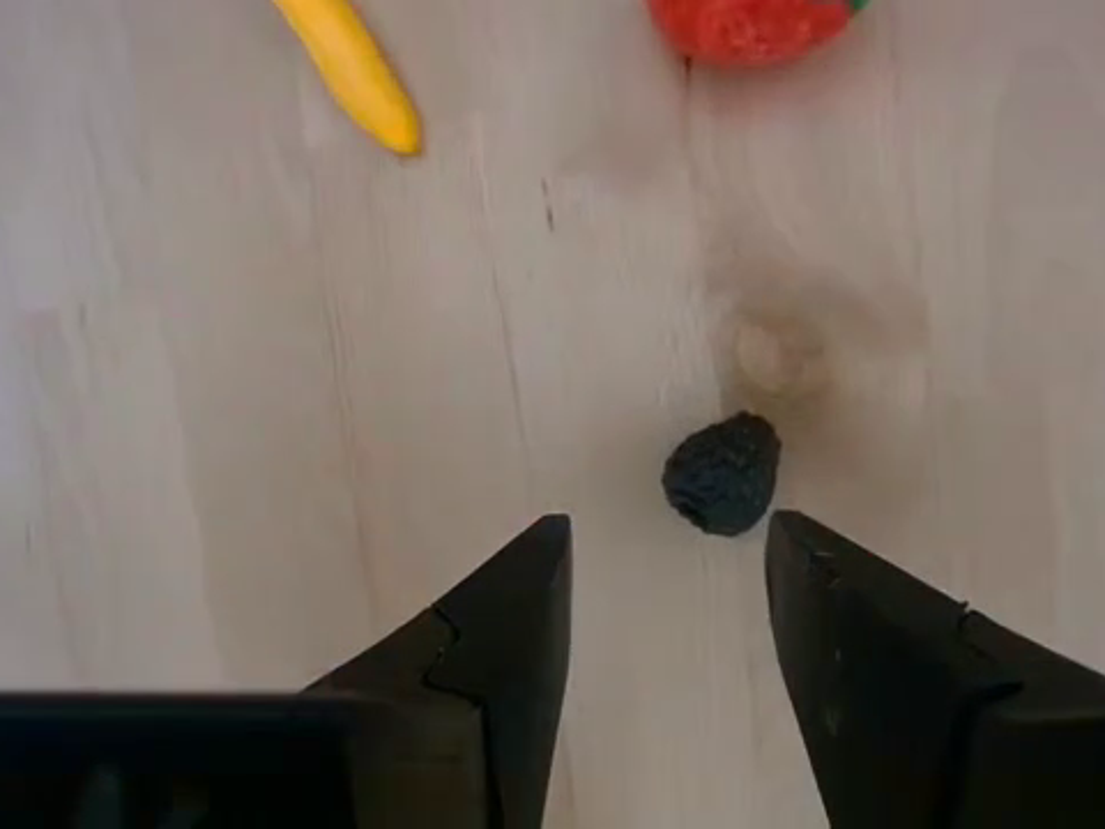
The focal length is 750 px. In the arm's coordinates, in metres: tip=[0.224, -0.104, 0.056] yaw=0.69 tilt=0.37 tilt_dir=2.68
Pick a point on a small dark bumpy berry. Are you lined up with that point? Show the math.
Small dark bumpy berry: pixel (724, 461)
Where the gripper would land: (668, 514)
Gap right in the image ≈ 0.010 m
Gap up in the image ≈ 0.011 m
Image right, in the arm's axes = (cos(yaw), sin(yaw)) = (cos(0.69), sin(0.69)) = (0.771, 0.637)
Image up, in the arm's axes = (-sin(yaw), cos(yaw)) = (-0.637, 0.771)
Move = gap right · image right + gap up · image up = 0.010 · (0.771, 0.637) + 0.011 · (-0.637, 0.771) = (0.001, 0.015) m
Target = tip + move = (0.224, -0.104) + (0.001, 0.015) = (0.225, -0.089) m
Distance to move = √(0.001² + 0.015²) = 0.015 m
Lined up (within 0.02 m)? 0.015 < 0.02, so yes
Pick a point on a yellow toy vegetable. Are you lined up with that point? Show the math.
Yellow toy vegetable: pixel (397, 130)
Where the gripper would land: (668, 514)
Gap right in the image ≈ -0.062 m
Gap up in the image ≈ 0.085 m
Image right, in the arm's axes = (cos(yaw), sin(yaw)) = (cos(0.69), sin(0.69)) = (0.771, 0.637)
Image up, in the arm's axes = (-sin(yaw), cos(yaw)) = (-0.637, 0.771)
Move = gap right · image right + gap up · image up = -0.062 · (0.771, 0.637) + 0.085 · (-0.637, 0.771) = (-0.102, 0.026) m
Target = tip + move = (0.224, -0.104) + (-0.102, 0.026) = (0.122, -0.078) m
Distance to move = √((-0.102)² + 0.026²) = 0.105 m
Lined up (within 0.02 m)? 0.105 ≥ 0.02, so no
